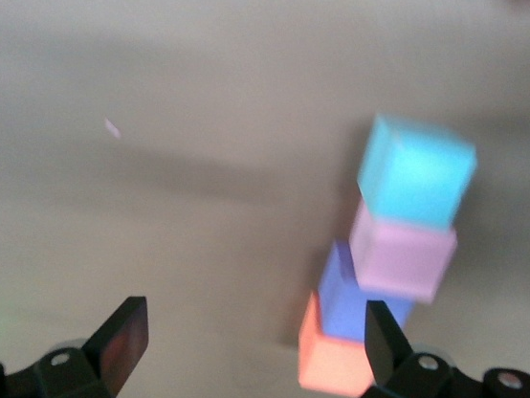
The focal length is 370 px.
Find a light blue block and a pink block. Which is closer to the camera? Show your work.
Light blue block: pixel (418, 166), depth ≈ 25.5 cm
Pink block: pixel (402, 259), depth ≈ 28.0 cm
Comparison: 25.5 < 28.0
Answer: light blue block
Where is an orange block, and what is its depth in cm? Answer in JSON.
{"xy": [333, 364], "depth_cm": 32.6}
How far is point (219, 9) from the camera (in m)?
0.278
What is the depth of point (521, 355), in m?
0.380
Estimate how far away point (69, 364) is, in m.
0.101
